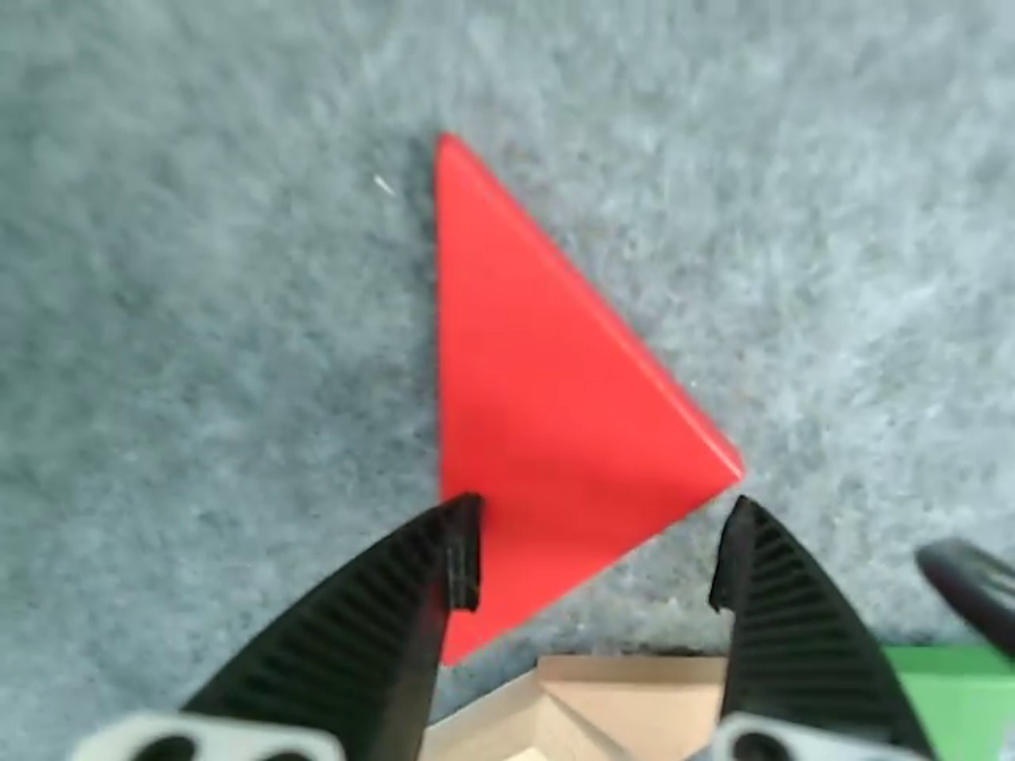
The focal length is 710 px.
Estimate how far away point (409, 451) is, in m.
0.125
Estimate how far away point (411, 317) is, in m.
0.115
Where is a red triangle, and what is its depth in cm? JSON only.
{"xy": [587, 451], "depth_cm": 11.5}
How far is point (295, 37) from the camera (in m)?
0.099
